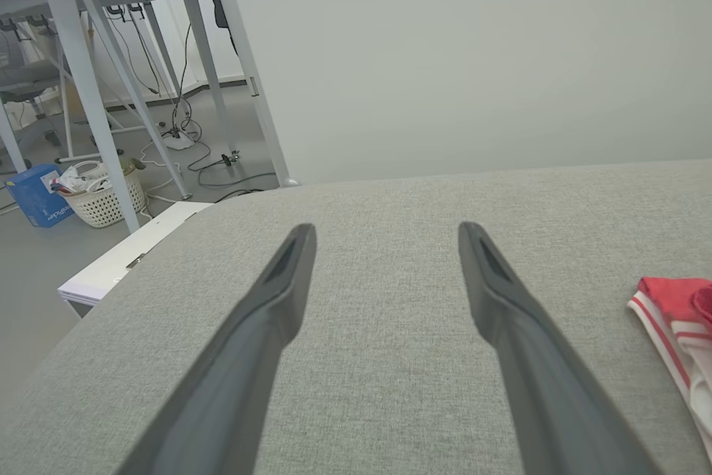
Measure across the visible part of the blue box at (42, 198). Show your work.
True size: about 22.5 cm
Endpoints: (28, 169), (54, 224)
Size in the image = sqrt((54 - 28)^2 + (224 - 169)^2) = 61 px
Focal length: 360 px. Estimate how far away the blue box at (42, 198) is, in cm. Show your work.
Depth = focal length * true size / size in the image = 360 * 22.5 / 61 = 132.8 cm
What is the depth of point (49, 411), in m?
0.242
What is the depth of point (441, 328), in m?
0.239
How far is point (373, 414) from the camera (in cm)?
20.1
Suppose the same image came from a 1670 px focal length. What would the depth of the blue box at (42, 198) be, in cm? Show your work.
Depth = focal length * true size / size in the image = 1670 * 22.5 / 61 = 616.0 cm
